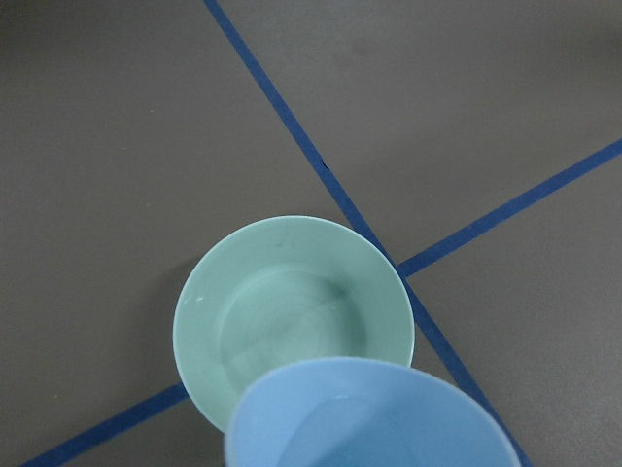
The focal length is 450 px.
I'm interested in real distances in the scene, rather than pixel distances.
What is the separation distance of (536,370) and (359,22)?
0.994 ft

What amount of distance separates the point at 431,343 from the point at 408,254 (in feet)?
0.191

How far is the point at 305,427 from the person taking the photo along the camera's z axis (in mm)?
178

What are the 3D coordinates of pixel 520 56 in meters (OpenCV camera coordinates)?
(0.176, -0.147, 0.376)

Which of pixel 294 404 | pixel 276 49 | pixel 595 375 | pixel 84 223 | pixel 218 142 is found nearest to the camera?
pixel 294 404

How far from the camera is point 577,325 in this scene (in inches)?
10.87

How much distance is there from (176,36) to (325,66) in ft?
0.413

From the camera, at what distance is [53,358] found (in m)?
0.255

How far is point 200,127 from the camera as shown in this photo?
330 mm

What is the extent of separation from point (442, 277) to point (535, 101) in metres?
0.176

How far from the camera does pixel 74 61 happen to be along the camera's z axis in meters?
0.353

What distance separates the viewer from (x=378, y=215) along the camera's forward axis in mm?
304

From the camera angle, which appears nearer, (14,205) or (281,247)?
(281,247)

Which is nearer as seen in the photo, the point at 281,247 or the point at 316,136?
the point at 281,247

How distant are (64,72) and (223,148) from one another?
146 millimetres

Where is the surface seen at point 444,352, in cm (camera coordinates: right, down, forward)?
(7.9, 7.1, 26.5)

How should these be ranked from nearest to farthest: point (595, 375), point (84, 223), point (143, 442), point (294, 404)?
point (294, 404), point (143, 442), point (595, 375), point (84, 223)

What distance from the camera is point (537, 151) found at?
13.13 inches

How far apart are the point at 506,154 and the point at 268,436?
26.4cm

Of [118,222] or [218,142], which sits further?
[218,142]

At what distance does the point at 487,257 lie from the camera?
29.4 cm

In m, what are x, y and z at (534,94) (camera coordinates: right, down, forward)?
(0.178, -0.110, 0.358)

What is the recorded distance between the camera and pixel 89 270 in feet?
0.913
